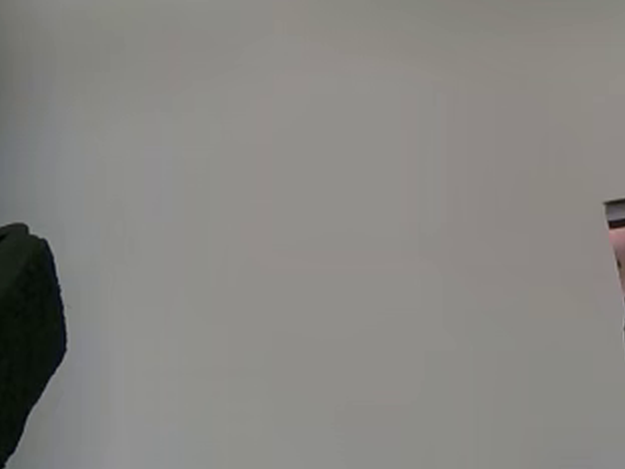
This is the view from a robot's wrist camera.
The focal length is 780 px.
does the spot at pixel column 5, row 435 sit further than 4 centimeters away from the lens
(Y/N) Y.
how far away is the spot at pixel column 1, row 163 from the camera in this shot 36.4 centimeters.
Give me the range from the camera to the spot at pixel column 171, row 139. 36.8 centimeters.
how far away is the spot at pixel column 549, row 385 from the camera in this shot 35.7 centimeters.
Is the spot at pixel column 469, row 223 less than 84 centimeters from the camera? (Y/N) Y.
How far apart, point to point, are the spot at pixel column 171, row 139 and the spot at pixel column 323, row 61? 8.1 centimeters.
